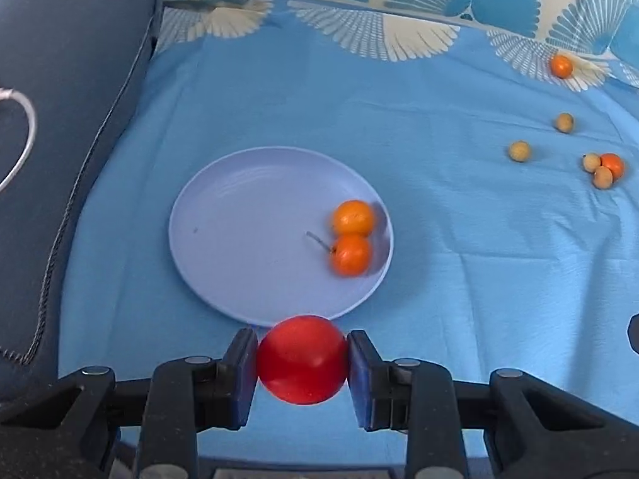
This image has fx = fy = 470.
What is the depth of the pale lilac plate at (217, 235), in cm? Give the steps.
Actual size ~ 19.3 cm
Edges: (170, 250), (390, 220)
Size in pixels = sqrt((390 - 170)**2 + (250 - 220)**2) = 222 px
Depth = focal length * actual size / size in pixels = 470 * 19.3 / 222 = 40.9 cm
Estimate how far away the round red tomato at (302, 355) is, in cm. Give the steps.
Actual size ~ 2.7 cm
Edges: (302, 316), (302, 405)
Size in pixels = 405 - 316 = 89 px
Depth = focal length * actual size / size in pixels = 470 * 2.7 / 89 = 14.3 cm
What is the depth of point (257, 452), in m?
0.306
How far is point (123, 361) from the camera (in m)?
0.322
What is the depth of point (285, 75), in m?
0.565
